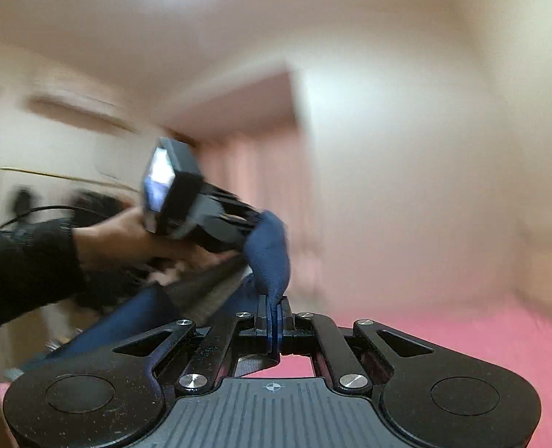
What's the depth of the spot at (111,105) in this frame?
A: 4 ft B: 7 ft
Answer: B
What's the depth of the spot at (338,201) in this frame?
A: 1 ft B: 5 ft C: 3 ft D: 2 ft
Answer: B
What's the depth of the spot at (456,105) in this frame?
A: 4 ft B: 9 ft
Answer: A
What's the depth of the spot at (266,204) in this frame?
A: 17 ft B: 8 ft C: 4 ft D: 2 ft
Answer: B
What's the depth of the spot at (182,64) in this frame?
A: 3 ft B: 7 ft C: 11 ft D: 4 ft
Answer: B
